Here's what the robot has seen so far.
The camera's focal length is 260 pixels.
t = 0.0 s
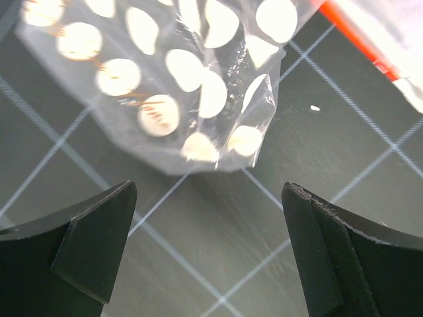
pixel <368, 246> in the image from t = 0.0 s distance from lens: 7 cm
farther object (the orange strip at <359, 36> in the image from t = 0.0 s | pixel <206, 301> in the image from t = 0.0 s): pixel <206, 301> in the image from t = 0.0 s
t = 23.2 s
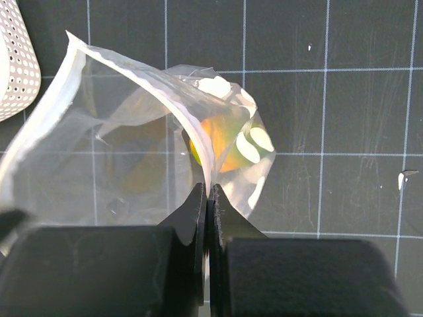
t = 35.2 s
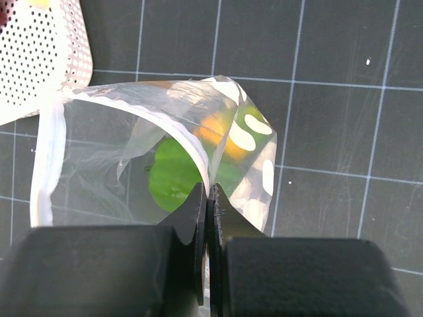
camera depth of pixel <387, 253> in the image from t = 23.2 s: 34 cm
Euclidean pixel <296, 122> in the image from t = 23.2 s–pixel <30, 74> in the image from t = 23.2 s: 35 cm
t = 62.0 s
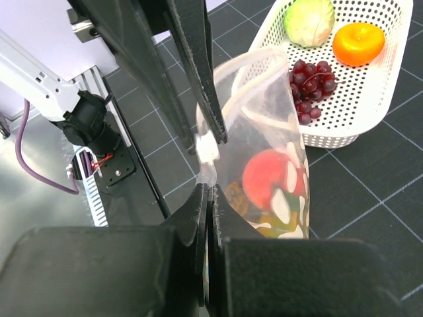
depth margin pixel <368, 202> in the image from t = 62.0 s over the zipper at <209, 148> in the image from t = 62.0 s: 26 cm
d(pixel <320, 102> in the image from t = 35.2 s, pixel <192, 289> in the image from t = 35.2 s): 31 cm
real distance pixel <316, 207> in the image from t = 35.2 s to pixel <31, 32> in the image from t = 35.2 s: 49 cm
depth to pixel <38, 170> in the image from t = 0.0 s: 25 cm
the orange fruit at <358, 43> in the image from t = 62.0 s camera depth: 46 cm
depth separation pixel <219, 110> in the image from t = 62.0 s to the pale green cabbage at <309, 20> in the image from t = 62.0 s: 37 cm
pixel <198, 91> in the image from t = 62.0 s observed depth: 12 cm
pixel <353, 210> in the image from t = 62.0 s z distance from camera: 39 cm
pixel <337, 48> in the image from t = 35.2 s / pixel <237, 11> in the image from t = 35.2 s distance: 13 cm
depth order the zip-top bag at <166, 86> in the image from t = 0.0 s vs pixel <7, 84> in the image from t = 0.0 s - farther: pixel <7, 84> in the image from t = 0.0 s
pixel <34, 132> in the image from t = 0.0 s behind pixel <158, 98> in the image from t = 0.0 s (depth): 4 cm
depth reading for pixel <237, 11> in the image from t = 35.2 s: 33 cm
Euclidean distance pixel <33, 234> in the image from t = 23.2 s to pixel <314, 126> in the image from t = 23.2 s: 35 cm
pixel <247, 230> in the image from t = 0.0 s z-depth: 24 cm
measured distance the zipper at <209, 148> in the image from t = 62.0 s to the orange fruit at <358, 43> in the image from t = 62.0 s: 47 cm
